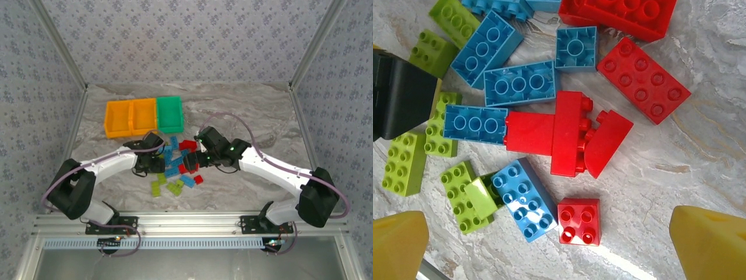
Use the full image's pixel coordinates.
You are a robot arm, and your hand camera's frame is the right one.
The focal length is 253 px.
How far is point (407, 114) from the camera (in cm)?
18.4
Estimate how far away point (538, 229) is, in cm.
20.6
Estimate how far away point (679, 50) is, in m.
0.195
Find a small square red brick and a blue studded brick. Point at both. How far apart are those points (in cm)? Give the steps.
Small square red brick: pixel (578, 220), depth ≈ 19.6 cm
Blue studded brick: pixel (525, 199), depth ≈ 21.0 cm
Difference in the image plane ≈ 4.4 cm
Depth difference = 21.0 - 19.6 = 1.4 cm
Distance = √(difference in the image plane² + depth difference²) = √(4.4² + 1.4²) = 4.6 cm
